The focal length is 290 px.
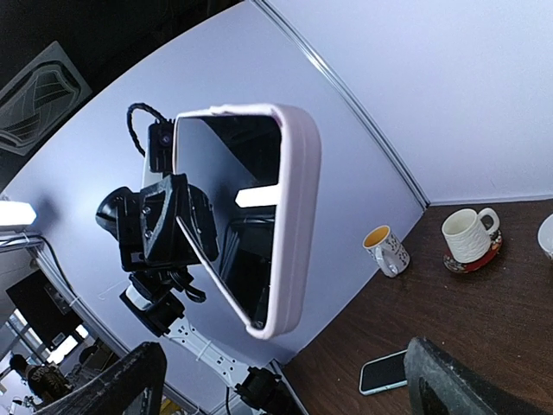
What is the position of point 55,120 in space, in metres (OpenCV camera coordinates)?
(-2.008, -0.756, 2.004)

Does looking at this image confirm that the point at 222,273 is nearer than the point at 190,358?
Yes

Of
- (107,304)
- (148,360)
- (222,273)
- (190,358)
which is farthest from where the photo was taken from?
(190,358)

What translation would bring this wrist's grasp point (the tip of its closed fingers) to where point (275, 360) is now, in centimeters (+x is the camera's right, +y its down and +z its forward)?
(-1.9, 40.8, 70.5)

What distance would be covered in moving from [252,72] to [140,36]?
2266 mm

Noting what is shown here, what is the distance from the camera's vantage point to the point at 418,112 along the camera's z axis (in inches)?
28.67

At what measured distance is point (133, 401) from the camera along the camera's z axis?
0.227 feet

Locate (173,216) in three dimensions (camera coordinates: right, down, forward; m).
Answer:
(-0.078, 0.008, 0.203)

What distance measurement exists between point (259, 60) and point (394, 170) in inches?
22.49

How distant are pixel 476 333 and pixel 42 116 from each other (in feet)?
9.523

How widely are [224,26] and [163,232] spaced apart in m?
0.829

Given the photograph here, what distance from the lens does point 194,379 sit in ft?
2.377

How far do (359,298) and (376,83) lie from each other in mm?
622

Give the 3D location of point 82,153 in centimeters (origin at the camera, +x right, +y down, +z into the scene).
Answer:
(-54.1, -14.2, 66.6)

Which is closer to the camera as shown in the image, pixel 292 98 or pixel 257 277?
pixel 257 277

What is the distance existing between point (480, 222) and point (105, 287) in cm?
93.7

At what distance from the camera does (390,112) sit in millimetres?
824

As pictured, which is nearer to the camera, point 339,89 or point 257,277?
point 257,277

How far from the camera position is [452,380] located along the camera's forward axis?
0.062 m

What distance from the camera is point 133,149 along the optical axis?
710mm

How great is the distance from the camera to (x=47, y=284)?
0.694m

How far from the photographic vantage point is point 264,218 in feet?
0.270

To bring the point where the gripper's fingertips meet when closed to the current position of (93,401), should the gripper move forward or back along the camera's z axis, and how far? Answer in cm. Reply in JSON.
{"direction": "back", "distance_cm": 4.1}

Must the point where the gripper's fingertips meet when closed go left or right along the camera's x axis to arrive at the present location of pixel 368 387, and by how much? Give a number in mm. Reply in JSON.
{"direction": "right", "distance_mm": 170}

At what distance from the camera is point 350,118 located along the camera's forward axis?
90.8 centimetres

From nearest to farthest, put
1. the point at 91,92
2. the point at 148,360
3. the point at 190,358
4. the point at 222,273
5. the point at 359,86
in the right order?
the point at 148,360 < the point at 222,273 < the point at 190,358 < the point at 359,86 < the point at 91,92

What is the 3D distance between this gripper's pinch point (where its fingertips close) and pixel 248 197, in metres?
0.058
